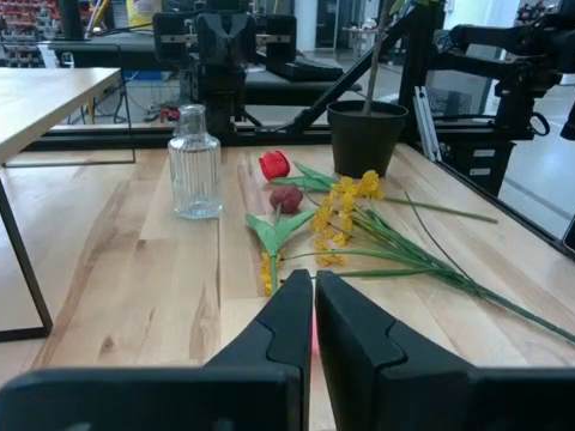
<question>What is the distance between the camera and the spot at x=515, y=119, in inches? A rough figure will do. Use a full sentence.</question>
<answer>The camera is separated from the spot at x=515, y=119 by 35 in.</answer>
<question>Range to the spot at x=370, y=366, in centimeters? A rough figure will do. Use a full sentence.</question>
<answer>The z-distance from the camera to the spot at x=370, y=366 is 6 cm.</answer>
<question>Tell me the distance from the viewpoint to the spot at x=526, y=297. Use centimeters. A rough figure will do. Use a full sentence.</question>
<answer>The camera sees the spot at x=526, y=297 at a depth of 39 cm.</answer>
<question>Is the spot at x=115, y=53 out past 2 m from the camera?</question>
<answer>No.</answer>
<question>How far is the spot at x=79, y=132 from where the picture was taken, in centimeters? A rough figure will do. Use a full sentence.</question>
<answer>In this image, the depth of the spot at x=79, y=132 is roughly 73 cm.</answer>
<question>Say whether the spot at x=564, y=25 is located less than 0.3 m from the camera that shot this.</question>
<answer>No.</answer>
